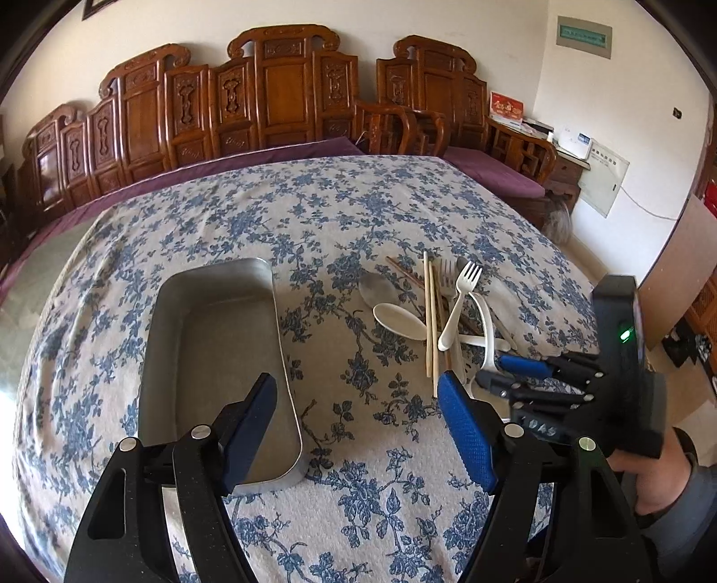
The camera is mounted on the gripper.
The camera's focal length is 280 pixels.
How far away does the point at (308,183) sit from the point where this was shot (centimeters)? Answer in JSON.

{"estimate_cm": 51.8}

How far away does the point at (284,525) sit from the point where this was shot (centimeters)? Answer in JSON.

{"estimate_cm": 14.9}

How far away does the grey metal spoon at (377,289) sit from the point where this was shot (centimeters)? Answer in JSON.

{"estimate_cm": 30.9}

How far away does the point at (255,93) sit from the point where this was shot (centimeters)? Answer in JSON.

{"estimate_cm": 90.6}

How far away does the point at (403,413) sit from the point where this was shot (centimeters)? Answer in JSON.

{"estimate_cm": 22.1}

How far away does the point at (404,131) sit from the point where this was shot (centimeters)? Answer in JSON.

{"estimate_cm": 72.9}

